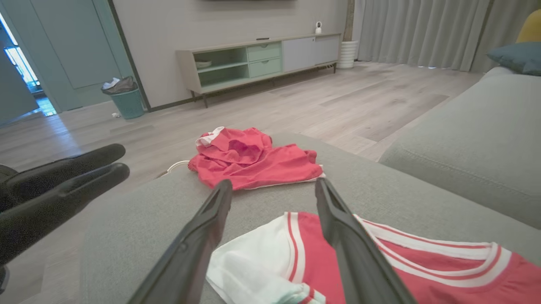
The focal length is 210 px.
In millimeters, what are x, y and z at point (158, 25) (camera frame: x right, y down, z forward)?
(-996, -1279, 1802)

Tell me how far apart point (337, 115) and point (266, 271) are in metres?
1.602

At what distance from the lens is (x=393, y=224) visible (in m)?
0.255

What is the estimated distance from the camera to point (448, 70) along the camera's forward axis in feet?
8.714

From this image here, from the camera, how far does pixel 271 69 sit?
7.476 ft

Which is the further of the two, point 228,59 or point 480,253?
point 228,59

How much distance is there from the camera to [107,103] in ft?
8.134

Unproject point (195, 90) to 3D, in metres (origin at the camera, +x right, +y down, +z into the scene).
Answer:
(-0.718, -0.756, 1.985)

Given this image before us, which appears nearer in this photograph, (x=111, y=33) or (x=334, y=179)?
(x=334, y=179)

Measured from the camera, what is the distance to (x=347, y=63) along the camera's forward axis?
306.1 cm

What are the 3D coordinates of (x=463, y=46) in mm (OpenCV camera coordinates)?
(2448, -1555, 2511)

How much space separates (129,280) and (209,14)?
8.037 ft

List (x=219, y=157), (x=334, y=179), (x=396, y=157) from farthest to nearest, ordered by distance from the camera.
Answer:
(x=396, y=157), (x=219, y=157), (x=334, y=179)

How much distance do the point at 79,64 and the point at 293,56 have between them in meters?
2.306

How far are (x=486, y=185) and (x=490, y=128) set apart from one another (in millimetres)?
194

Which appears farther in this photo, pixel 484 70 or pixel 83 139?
pixel 484 70

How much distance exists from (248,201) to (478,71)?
3.679m

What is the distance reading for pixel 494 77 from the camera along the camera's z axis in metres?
0.918

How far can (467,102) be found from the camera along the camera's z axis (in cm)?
64.6

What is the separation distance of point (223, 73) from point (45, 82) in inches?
72.36

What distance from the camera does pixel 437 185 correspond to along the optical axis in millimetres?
436

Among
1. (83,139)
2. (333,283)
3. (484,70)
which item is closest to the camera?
(333,283)

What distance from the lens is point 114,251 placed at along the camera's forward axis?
284mm
